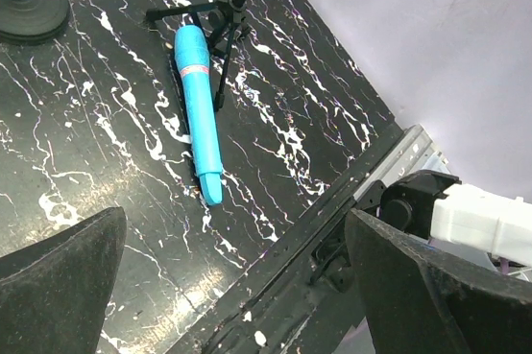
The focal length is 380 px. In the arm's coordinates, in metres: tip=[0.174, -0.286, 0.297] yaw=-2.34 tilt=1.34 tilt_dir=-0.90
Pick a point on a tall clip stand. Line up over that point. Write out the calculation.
Tall clip stand: pixel (226, 13)
Where the gripper would land: (101, 293)
Error right in the picture ≈ 0.080 m
Error up in the picture ≈ 0.324 m
Picture right, in the arm's axes = (cos(yaw), sin(yaw)) = (cos(-2.34), sin(-2.34)) = (-0.696, -0.718)
Picture up, in the arm's axes = (-sin(yaw), cos(yaw)) = (0.718, -0.696)
Move = error right · picture right + error up · picture up = 0.080 · (-0.696, -0.718) + 0.324 · (0.718, -0.696) = (0.177, -0.283) m
Goal = tip + move = (0.174, -0.286) + (0.177, -0.283) = (0.351, -0.569) m
Distance to move = √(0.177² + (-0.283)²) = 0.334 m
Lined up already (within 0.02 m)? 0.334 ≥ 0.02, so no
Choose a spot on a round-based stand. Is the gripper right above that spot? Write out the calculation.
Round-based stand: pixel (34, 18)
Where the gripper would land: (101, 293)
Error right in the picture ≈ -0.121 m
Error up in the picture ≈ 0.283 m
Picture right, in the arm's axes = (cos(yaw), sin(yaw)) = (cos(-2.34), sin(-2.34)) = (-0.696, -0.718)
Picture up, in the arm's axes = (-sin(yaw), cos(yaw)) = (0.718, -0.696)
Move = error right · picture right + error up · picture up = -0.121 · (-0.696, -0.718) + 0.283 · (0.718, -0.696) = (0.287, -0.110) m
Goal = tip + move = (0.174, -0.286) + (0.287, -0.110) = (0.461, -0.396) m
Distance to move = √(0.287² + (-0.110)²) = 0.307 m
Lined up (within 0.02 m)? 0.307 ≥ 0.02, so no
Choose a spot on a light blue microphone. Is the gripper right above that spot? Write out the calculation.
Light blue microphone: pixel (192, 57)
Where the gripper would land: (101, 293)
Error right in the picture ≈ 0.059 m
Error up in the picture ≈ 0.285 m
Picture right, in the arm's axes = (cos(yaw), sin(yaw)) = (cos(-2.34), sin(-2.34)) = (-0.696, -0.718)
Picture up, in the arm's axes = (-sin(yaw), cos(yaw)) = (0.718, -0.696)
Move = error right · picture right + error up · picture up = 0.059 · (-0.696, -0.718) + 0.285 · (0.718, -0.696) = (0.164, -0.241) m
Goal = tip + move = (0.174, -0.286) + (0.164, -0.241) = (0.338, -0.527) m
Distance to move = √(0.164² + (-0.241)²) = 0.292 m
Lined up (within 0.02 m)? 0.292 ≥ 0.02, so no
